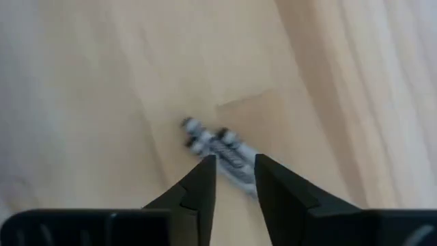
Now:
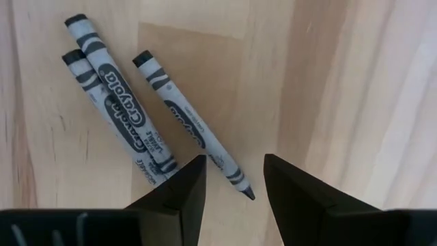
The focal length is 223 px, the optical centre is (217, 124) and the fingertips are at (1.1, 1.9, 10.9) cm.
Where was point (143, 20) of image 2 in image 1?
[217, 105]
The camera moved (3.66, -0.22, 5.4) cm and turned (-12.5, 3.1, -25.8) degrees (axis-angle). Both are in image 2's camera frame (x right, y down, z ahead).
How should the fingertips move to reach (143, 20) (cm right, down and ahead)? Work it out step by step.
Same point in image 1: (217, 105)
Lens distortion: small
With the camera's turn undone = (217, 105) rotated by (12.5, -3.1, 25.8) degrees = (225, 55)
Parallax in x = 225 - 143 = 82 px
Pixels from centre = 225 - 217 = 8 px
Depth = (focal length · move right - pixels from centre · move ahead) / parallax = (223 · 3.66 - 8 · 5.4) / 82 = (816.18 - 43.2) / 82 = 772.98 / 82 = 9.4 cm
Right of the camera = (x - centre x) · depth / focal length = (143 - 217) · 9.4 / 223 = -3.1 cm
Down from the camera = (y - centre y) · depth / focal length = (20 - 124) · 9.4 / 223 = -4.4 cm
Offset = (right, down, depth) - fingertips = (-3.1, -4.4, 9.4) - (1.1, 1.9, 10.9) = (-4.2, -6.3, -1.5) cm
Is that point where the fingertips would close? no
